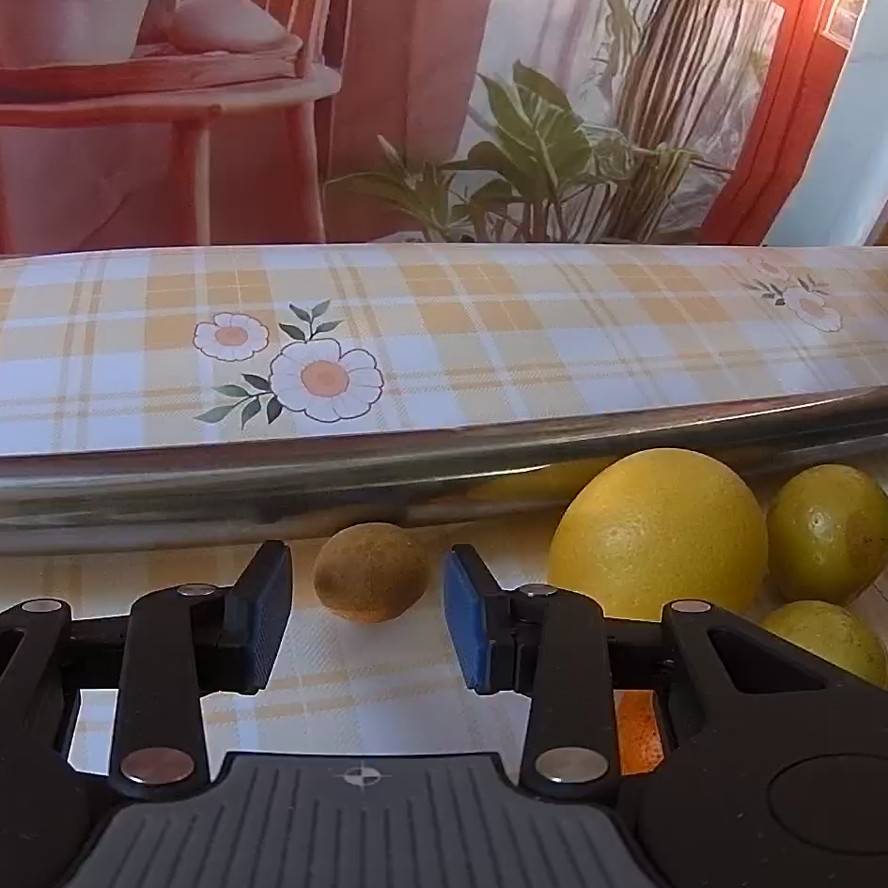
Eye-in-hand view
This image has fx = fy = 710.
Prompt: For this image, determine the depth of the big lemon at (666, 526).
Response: 15.1 centimeters

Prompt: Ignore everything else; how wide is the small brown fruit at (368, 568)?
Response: 2.9 centimeters

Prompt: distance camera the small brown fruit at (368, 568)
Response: 16.8 centimeters

